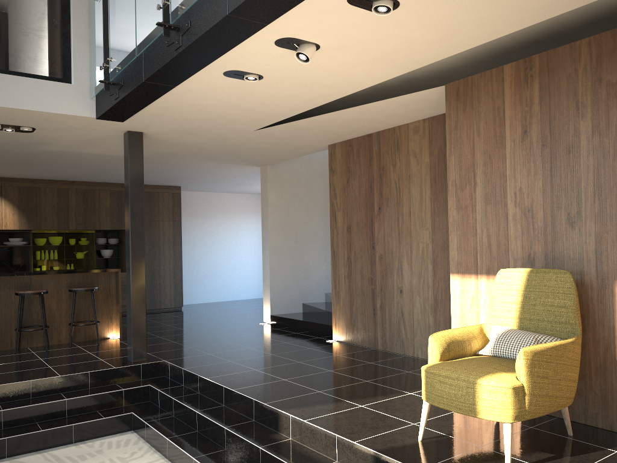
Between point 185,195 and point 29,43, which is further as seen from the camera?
point 29,43

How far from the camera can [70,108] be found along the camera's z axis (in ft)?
17.9

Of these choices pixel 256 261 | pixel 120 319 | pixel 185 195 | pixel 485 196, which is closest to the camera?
pixel 485 196

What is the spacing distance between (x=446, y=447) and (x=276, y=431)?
1.44 meters

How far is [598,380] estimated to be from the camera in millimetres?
3660

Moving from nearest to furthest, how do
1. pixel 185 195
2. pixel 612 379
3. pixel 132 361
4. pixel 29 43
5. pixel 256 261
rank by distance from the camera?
pixel 612 379, pixel 132 361, pixel 185 195, pixel 256 261, pixel 29 43

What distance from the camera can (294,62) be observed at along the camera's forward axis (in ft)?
13.4

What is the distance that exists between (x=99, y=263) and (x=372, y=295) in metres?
7.11

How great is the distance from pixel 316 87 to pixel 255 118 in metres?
1.25

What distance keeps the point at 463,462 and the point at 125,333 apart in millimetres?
6529

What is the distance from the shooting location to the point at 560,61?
12.7 feet

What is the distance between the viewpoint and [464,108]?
4546 mm

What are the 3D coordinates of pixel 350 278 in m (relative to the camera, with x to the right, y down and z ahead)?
(0.56, 0.53, 7.02)

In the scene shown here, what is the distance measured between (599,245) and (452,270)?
128 cm

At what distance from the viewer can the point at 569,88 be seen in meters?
3.81

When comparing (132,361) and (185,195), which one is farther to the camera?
(185,195)

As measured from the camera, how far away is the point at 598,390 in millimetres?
3665

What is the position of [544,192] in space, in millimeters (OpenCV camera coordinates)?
(1754, -347, 3963)

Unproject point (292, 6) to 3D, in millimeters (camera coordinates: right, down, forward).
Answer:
(-92, -1342, 3085)

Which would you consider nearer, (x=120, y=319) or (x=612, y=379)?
(x=612, y=379)

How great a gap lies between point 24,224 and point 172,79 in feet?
23.0

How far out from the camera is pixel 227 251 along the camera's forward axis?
13.3 m

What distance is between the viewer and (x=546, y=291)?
12.0 feet
